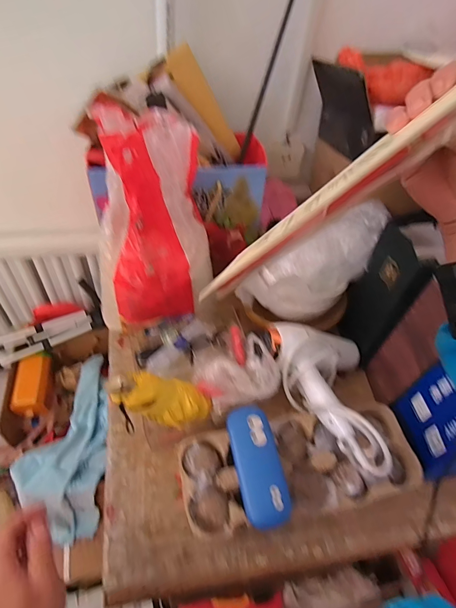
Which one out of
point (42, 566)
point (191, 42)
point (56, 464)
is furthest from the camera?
point (56, 464)

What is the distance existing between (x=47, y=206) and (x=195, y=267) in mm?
521

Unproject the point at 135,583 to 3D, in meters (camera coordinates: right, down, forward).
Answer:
(-0.125, 0.377, 0.491)

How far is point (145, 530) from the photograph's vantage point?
0.536 meters

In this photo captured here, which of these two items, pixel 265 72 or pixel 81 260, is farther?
pixel 81 260

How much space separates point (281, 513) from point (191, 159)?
0.507 metres

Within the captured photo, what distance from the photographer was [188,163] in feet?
1.794

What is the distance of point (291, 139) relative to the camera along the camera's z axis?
0.884m

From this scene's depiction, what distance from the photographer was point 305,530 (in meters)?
0.548

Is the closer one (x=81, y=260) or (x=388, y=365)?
(x=388, y=365)

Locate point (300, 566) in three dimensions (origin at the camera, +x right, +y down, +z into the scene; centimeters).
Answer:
(10.4, 37.7, 52.3)

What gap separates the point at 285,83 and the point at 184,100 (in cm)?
26.2

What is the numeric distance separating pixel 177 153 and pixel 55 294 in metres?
0.725

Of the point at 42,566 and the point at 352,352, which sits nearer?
the point at 42,566

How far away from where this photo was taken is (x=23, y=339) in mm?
1097

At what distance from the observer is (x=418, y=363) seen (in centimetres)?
56.3

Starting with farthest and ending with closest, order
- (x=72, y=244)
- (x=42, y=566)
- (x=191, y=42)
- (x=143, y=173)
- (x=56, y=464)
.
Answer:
1. (x=72, y=244)
2. (x=56, y=464)
3. (x=191, y=42)
4. (x=143, y=173)
5. (x=42, y=566)

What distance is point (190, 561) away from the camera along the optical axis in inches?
20.48

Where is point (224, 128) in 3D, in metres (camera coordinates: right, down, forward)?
(-0.007, -0.360, 0.749)

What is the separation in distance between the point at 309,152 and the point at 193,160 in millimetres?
467

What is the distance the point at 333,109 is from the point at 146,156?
49.1 cm

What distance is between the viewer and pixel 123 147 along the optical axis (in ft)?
1.545

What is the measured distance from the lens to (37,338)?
3.494 feet
